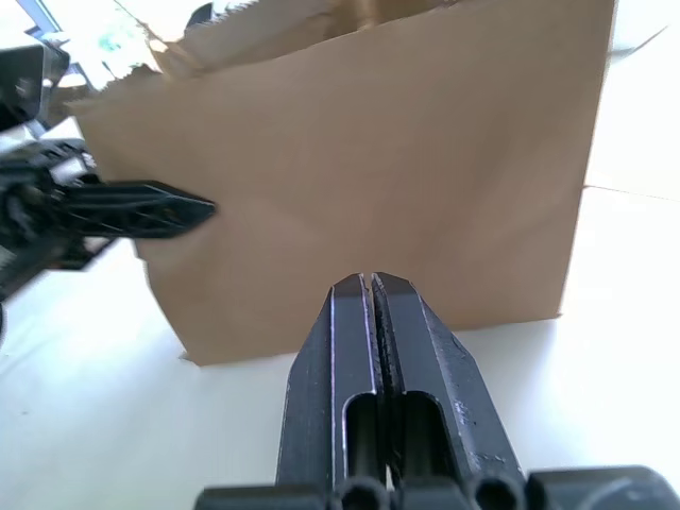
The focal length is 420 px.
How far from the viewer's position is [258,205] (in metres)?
0.179

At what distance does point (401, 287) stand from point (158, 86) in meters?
0.131

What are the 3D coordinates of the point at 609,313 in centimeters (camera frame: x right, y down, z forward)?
(13.0, 2.8, 19.6)

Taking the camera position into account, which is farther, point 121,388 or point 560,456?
point 121,388

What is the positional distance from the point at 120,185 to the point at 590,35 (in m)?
0.182

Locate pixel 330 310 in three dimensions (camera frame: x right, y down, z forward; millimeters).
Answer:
(-1, 10, 76)

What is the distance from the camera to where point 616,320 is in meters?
0.193

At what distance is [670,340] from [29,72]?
30.3 centimetres

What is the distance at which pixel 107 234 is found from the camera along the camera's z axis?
18.8cm

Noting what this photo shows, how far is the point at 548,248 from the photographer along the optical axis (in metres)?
0.173

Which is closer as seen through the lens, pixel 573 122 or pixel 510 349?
pixel 573 122

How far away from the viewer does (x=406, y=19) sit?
12.9cm

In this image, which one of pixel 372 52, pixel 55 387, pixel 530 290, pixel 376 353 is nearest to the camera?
pixel 376 353

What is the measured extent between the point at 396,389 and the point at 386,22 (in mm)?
116

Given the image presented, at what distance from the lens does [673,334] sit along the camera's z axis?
0.184m

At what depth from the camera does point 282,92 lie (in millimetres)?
148

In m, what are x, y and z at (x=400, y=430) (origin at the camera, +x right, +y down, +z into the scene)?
(0.010, 0.026, 0.061)

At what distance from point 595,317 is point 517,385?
52 millimetres

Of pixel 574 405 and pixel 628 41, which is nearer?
pixel 574 405

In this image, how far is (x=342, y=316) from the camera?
0.074 meters

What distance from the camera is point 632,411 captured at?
6.69 inches

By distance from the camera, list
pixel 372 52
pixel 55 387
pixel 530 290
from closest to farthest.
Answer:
pixel 372 52, pixel 530 290, pixel 55 387

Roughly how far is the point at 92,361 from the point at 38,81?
0.591 feet
